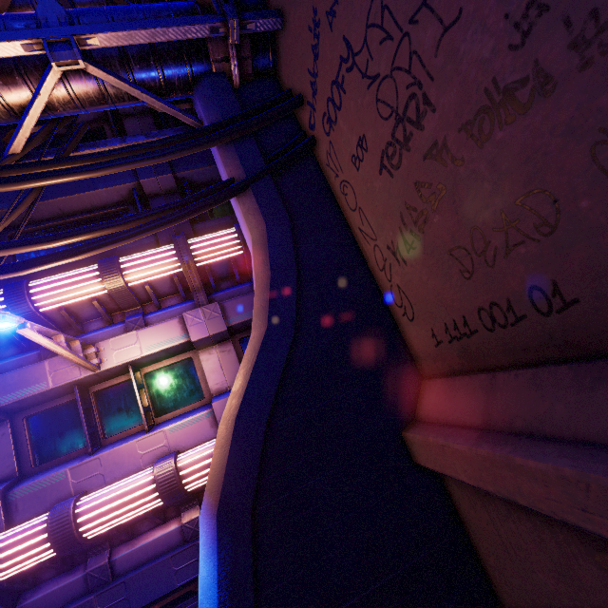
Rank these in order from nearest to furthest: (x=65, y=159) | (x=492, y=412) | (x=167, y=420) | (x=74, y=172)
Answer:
(x=492, y=412) < (x=74, y=172) < (x=65, y=159) < (x=167, y=420)

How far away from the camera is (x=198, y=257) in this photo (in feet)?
24.6

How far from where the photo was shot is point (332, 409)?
4.39m

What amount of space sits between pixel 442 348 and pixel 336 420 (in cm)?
177

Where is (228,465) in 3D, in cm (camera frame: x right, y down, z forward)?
(-93, 199, 376)

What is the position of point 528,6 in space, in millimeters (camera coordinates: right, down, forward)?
(1507, -1998, 2039)

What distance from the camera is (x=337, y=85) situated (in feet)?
14.1

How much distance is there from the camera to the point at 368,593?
3.81 meters

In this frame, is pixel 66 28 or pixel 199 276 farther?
pixel 199 276

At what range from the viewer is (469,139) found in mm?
2738

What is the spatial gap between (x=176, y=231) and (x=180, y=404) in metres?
4.42

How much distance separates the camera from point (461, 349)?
374 cm

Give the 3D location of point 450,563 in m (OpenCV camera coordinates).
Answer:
(1.96, 3.46, 4.05)

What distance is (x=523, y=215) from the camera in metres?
2.52

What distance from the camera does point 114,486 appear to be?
5879mm

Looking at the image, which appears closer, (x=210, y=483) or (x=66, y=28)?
(x=210, y=483)

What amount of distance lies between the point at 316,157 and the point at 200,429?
20.4 ft

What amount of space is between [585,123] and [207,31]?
17.9ft

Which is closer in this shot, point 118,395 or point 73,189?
point 118,395

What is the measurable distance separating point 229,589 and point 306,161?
6.30 m

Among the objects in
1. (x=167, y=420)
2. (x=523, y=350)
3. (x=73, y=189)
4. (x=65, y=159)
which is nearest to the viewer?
(x=523, y=350)

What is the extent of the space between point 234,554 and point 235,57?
752 centimetres

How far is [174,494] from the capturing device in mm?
5906
